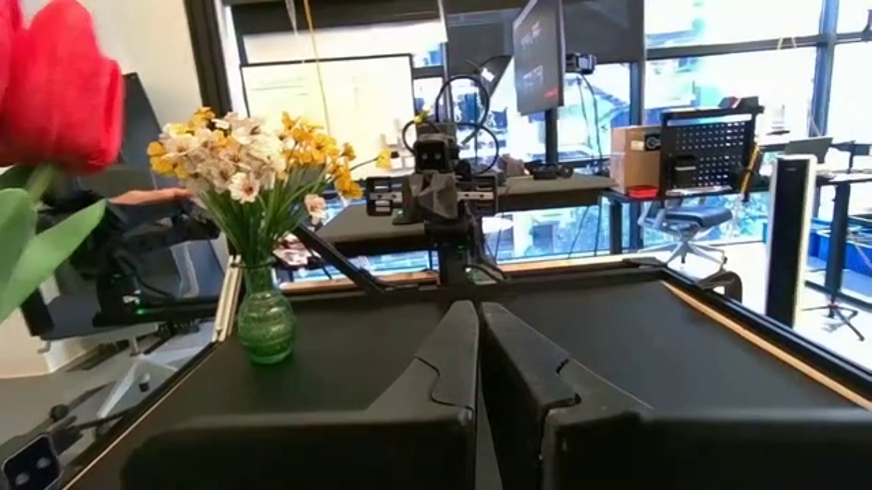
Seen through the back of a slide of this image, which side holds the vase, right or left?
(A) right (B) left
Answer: A
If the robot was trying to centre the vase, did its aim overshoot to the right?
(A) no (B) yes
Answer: B
